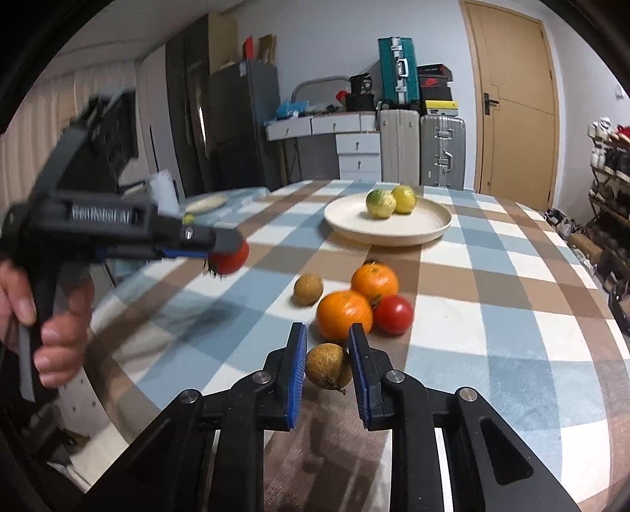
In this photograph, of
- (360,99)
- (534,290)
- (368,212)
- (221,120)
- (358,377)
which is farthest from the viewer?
(221,120)

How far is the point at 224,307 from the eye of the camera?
22.9 cm

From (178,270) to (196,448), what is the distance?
1.049 ft

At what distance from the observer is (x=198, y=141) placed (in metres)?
2.123

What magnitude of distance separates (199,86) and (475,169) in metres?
2.945

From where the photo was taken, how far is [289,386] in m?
0.074

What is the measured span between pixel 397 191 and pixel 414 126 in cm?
148.9

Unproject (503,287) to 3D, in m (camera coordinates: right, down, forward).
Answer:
(0.192, 0.016, 0.211)

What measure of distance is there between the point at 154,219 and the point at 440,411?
0.484ft

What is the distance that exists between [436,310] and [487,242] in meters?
0.185

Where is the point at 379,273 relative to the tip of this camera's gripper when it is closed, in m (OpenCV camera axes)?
(0.043, -0.036, 0.071)

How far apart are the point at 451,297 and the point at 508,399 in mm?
117

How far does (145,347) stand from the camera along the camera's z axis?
182 millimetres

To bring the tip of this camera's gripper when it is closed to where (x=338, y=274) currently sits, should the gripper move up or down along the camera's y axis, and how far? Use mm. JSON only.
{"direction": "up", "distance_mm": 35}

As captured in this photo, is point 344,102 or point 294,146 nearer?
point 344,102

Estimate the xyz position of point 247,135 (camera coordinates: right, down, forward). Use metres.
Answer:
(-0.720, -1.248, 1.856)

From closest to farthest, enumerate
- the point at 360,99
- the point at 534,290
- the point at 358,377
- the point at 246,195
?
the point at 358,377 → the point at 534,290 → the point at 246,195 → the point at 360,99

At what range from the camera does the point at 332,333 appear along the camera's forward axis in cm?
16.5

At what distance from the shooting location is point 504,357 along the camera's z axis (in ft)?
0.469

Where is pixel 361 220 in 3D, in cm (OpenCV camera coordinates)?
(5.6, -8.3, 37.8)

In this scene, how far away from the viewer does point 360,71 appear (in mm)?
1635

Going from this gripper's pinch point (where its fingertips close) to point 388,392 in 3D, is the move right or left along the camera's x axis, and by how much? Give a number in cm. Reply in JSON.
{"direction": "right", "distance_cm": 2.0}

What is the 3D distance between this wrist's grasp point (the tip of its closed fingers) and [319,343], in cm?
5.7

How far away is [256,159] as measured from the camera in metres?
1.960

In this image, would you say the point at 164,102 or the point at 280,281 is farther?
the point at 164,102

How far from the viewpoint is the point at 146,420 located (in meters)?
0.117

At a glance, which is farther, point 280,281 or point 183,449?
point 280,281
